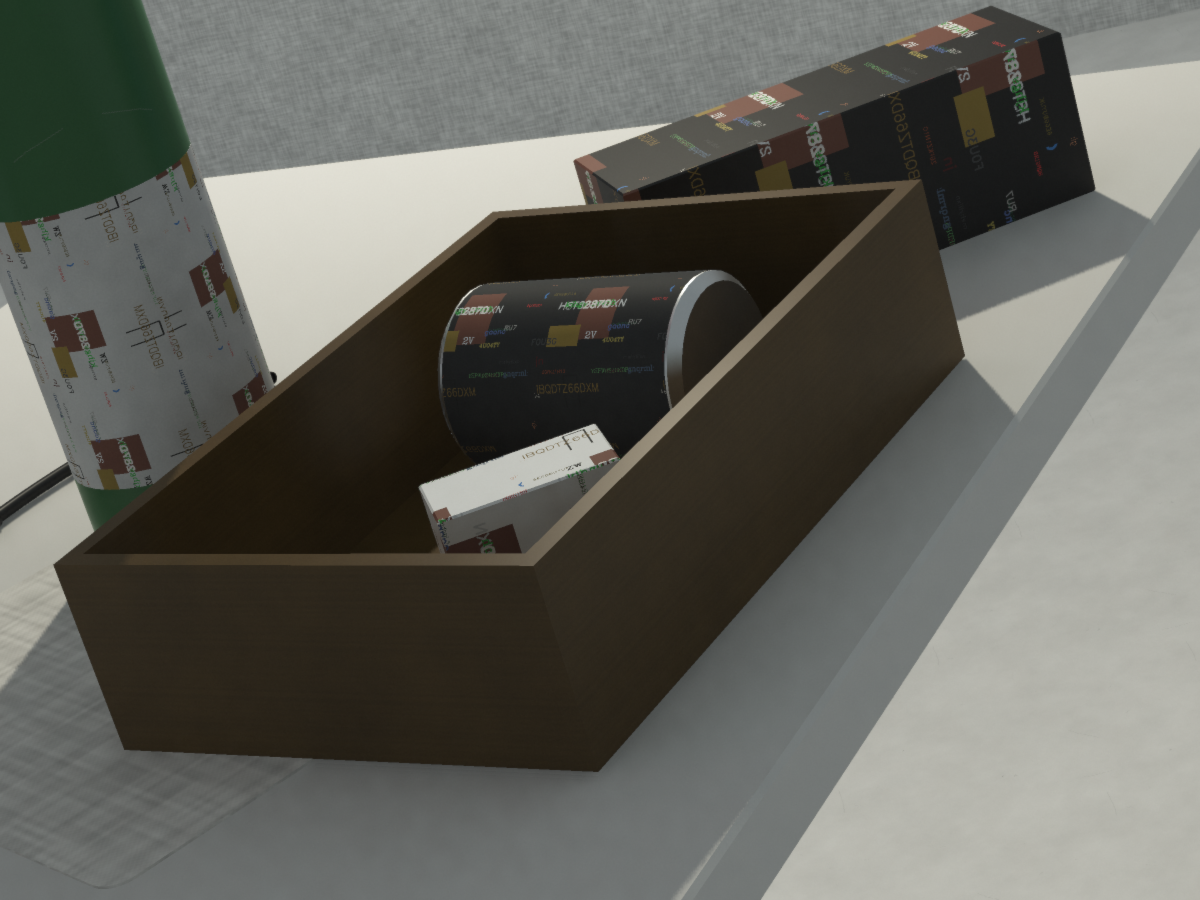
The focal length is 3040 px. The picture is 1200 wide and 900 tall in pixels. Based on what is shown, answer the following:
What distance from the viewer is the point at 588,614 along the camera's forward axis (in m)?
0.962

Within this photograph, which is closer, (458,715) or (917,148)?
(458,715)

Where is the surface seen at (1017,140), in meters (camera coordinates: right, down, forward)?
(0.178, -0.132, 1.299)

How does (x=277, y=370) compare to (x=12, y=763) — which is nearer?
(x=12, y=763)

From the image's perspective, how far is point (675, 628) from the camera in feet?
3.299

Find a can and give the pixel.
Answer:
(583, 355)

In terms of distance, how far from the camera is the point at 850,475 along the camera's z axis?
1.109m

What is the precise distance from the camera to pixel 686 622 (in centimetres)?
101.1

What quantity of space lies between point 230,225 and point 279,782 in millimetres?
656

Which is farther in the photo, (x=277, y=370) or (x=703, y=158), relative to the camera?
(x=277, y=370)

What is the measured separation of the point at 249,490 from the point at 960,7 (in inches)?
142.31

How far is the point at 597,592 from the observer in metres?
0.967

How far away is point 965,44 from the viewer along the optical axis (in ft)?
4.296

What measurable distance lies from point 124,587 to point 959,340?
1.145 ft

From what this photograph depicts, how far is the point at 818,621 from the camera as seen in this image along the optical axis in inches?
40.17

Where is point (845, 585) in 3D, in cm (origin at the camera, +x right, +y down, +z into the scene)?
(8.4, 4.6, 103.9)

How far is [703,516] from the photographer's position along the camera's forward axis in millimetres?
1022

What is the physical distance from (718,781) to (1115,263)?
0.386 meters
